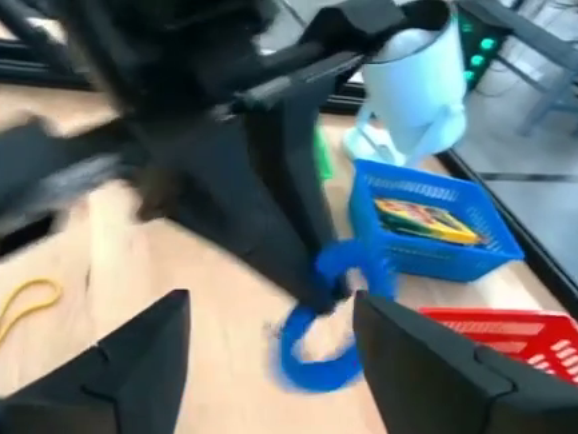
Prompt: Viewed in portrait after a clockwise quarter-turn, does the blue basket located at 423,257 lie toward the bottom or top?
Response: Bottom

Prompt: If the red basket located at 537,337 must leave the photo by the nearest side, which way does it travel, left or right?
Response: Right

